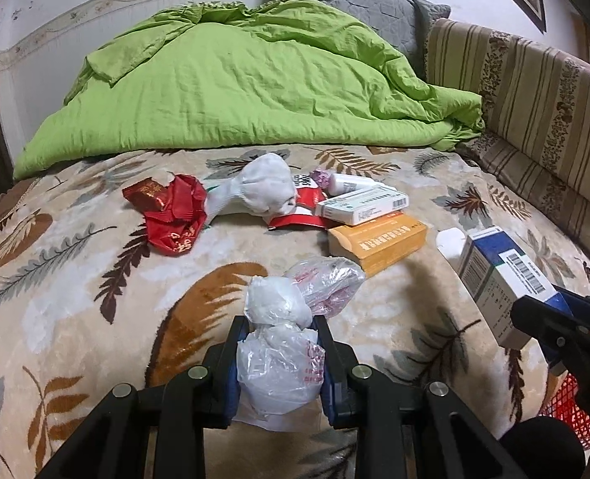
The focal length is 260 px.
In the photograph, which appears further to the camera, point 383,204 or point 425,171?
point 425,171

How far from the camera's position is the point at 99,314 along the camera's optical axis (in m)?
0.151

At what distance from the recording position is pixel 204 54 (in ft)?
1.486

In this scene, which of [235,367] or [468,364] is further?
[468,364]

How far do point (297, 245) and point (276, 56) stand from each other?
1.771ft

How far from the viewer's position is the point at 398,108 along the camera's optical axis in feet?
1.854

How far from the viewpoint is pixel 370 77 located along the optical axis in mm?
580

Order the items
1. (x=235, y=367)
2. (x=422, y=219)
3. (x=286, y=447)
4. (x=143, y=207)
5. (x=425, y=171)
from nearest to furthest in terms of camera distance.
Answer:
(x=235, y=367) → (x=286, y=447) → (x=143, y=207) → (x=422, y=219) → (x=425, y=171)

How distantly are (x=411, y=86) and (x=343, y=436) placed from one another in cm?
74.4

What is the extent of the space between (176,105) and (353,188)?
0.386 metres

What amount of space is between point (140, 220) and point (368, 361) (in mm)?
264

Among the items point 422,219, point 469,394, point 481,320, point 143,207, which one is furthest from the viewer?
point 422,219

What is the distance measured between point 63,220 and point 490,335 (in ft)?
1.694

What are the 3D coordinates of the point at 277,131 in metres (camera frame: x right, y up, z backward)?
(-0.033, 0.211, -0.467)

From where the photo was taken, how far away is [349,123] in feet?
1.656

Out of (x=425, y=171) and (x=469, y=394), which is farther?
(x=425, y=171)

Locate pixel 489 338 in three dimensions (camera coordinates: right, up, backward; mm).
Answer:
(171, -81, -163)

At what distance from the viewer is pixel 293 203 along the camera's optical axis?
0.848ft

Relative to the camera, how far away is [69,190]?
31.5 centimetres

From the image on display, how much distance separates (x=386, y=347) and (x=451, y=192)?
356 millimetres

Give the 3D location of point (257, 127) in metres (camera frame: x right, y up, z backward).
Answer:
(-0.069, 0.215, -0.456)

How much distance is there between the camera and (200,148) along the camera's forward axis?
461 mm

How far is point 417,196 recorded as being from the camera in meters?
0.356
